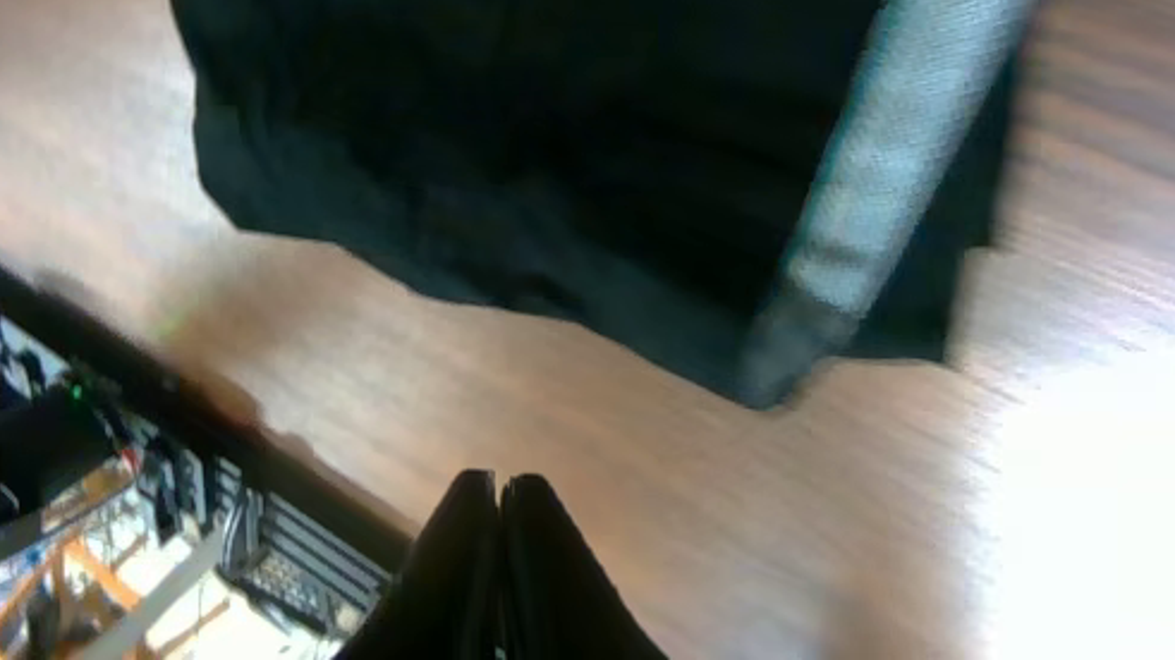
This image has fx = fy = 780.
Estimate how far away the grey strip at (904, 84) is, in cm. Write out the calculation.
Actual size ≈ 3.3 cm
Opposite edges: (859, 62), (975, 119)
Size in the image = √((975 − 859)² + (119 − 62)²) = 129 px
Distance from the camera = focal length × actual size ÷ size in the image = 780 × 3.3 ÷ 129 = 20.0 cm
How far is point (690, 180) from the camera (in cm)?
25.1
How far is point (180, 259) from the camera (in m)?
0.428
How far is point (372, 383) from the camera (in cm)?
38.6
